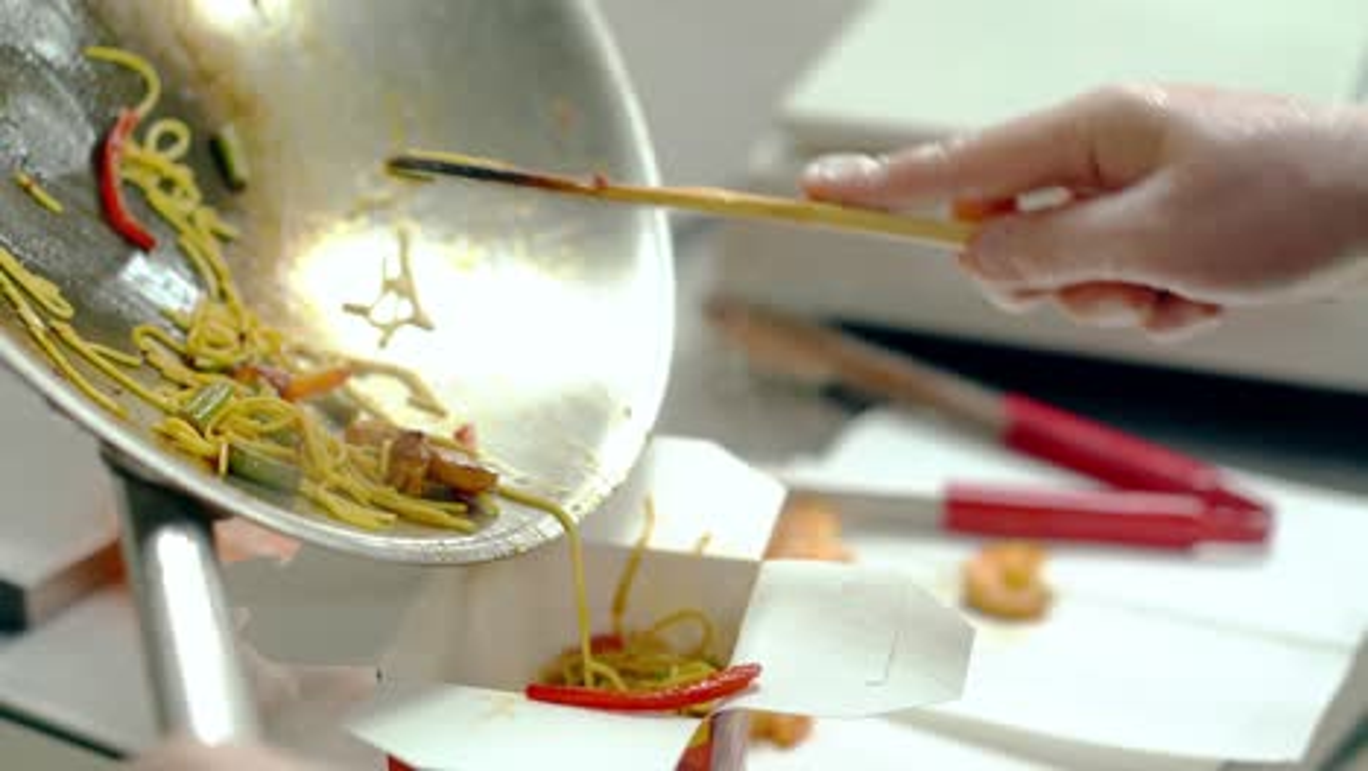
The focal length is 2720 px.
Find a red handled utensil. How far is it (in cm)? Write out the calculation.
Pixel: (1027, 430)
Opposite edges: (711, 313), (1261, 541)
Size in pixels = √((1261 − 711)² + (541 − 313)²) = 595 px
Real size ≈ 23.6 cm
Depth = focal length × real size ÷ size in pixels = 2720 × 23.6 ÷ 595 = 107.9 cm
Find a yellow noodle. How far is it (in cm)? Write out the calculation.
Pixel: (632, 568)
Opposite edges: (615, 632), (653, 500)
Size in pixels = √((653 − 615)² + (632 − 500)²) = 137 px
Real size ≈ 4.4 cm
Depth = focal length × real size ÷ size in pixels = 2720 × 4.4 ÷ 137 = 87.4 cm
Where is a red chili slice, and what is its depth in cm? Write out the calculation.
Pixel: (653, 699)
Opposite edges: (527, 696), (758, 676)
Size in pixels = √((758 − 527)² + (696 − 676)²) = 232 px
Real size ≈ 6.7 cm
Depth = focal length × real size ÷ size in pixels = 2720 × 6.7 ÷ 232 = 78.6 cm
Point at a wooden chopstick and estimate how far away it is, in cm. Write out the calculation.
Pixel: (691, 197)
Opposite edges: (393, 162), (971, 232)
Size in pixels = √((971 − 393)² + (232 − 162)²) = 582 px
Real size ≈ 18.9 cm
Depth = focal length × real size ÷ size in pixels = 2720 × 18.9 ÷ 582 = 88.3 cm
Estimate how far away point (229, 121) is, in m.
0.878
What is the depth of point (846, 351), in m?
1.159
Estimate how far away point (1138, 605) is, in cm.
100.0
